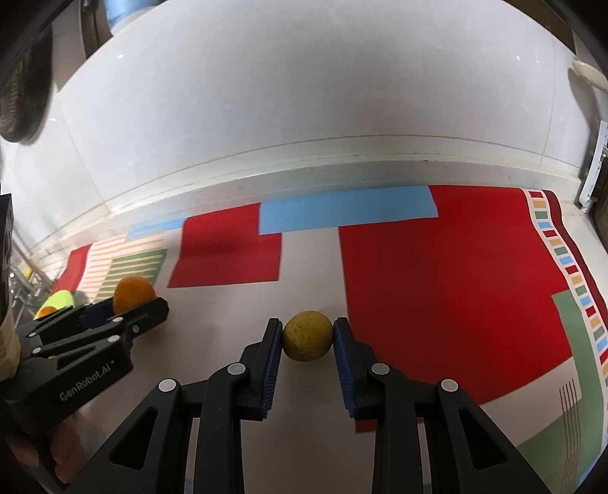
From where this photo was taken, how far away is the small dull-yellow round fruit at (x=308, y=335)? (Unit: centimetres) 10.4 centimetres.
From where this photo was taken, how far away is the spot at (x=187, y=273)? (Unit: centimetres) 18.7 centimetres.
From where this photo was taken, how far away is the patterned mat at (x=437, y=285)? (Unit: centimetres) 14.1 centimetres.
